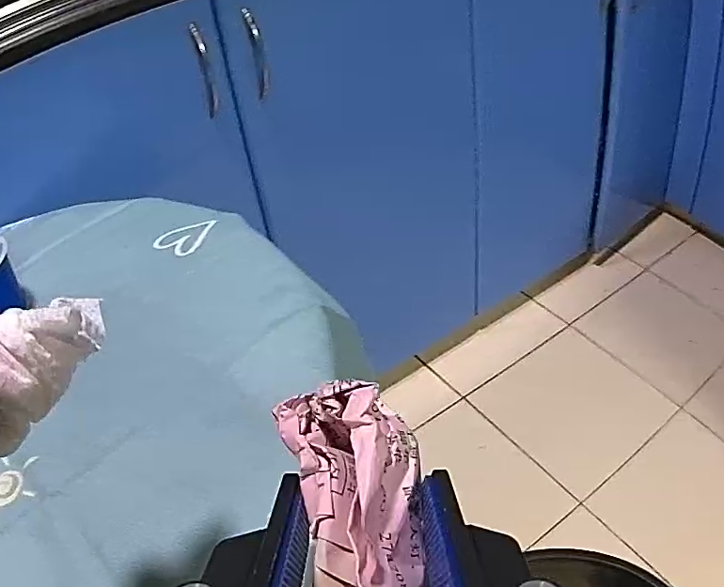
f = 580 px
farther target (the spot at pixel (28, 143), the spot at pixel (348, 560)) - The spot at pixel (28, 143)
depth to the spot at pixel (200, 374) - 310 mm
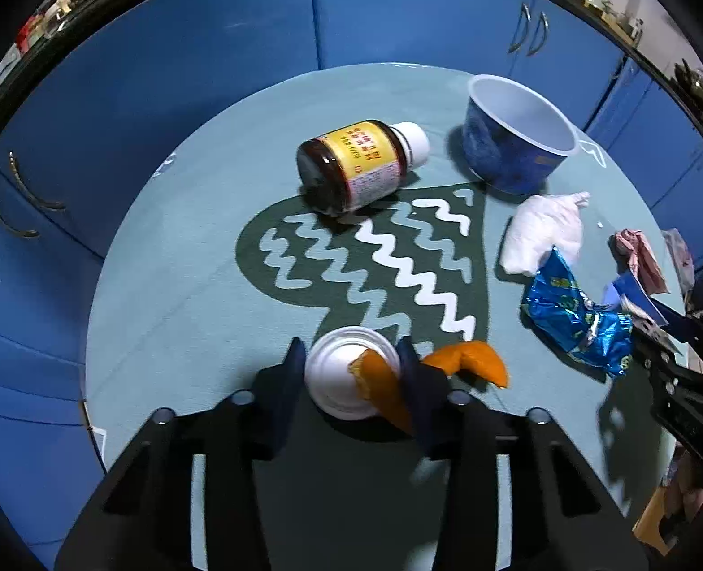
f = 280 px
farther target (the spot at pixel (549, 298), the spot at pixel (312, 58)) - The spot at pixel (312, 58)
depth to the spot at pixel (495, 171) - 151 mm
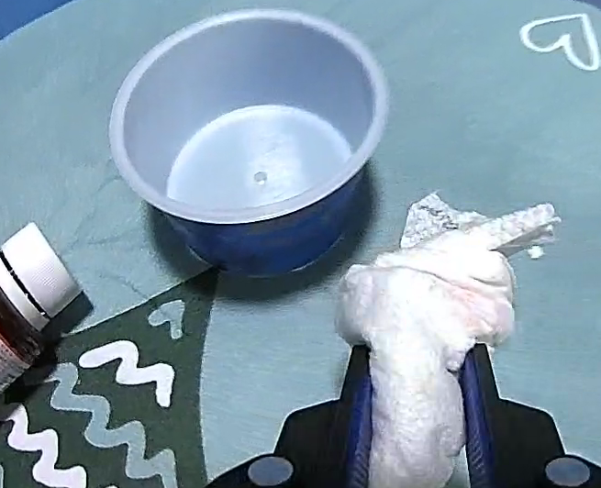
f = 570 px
depth to the spot at pixel (280, 95) - 210 mm
